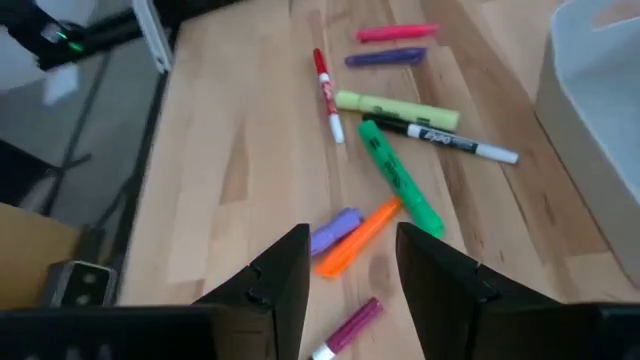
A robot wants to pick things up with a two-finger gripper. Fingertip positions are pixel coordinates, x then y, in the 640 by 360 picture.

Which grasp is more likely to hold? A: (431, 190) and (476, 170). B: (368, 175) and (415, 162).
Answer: B

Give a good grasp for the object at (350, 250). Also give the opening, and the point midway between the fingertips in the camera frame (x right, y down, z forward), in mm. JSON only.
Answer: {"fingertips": [[374, 185], [416, 166]], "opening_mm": 39, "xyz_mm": [60, -4, 278]}

